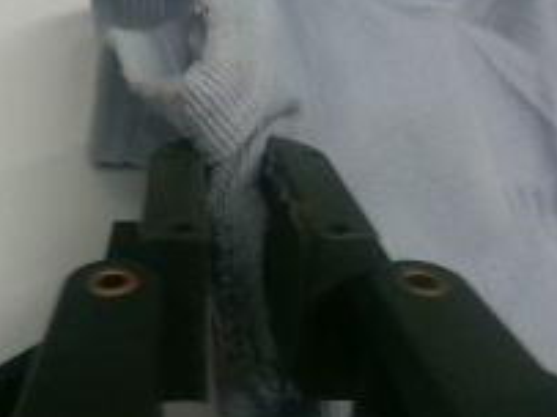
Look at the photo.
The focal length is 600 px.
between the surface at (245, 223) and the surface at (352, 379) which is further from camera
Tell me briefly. The surface at (245, 223), I'd say.
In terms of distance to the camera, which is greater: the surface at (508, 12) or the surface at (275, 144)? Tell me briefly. I'd go with the surface at (508, 12).
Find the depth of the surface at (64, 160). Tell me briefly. Depth: 0.207 m.
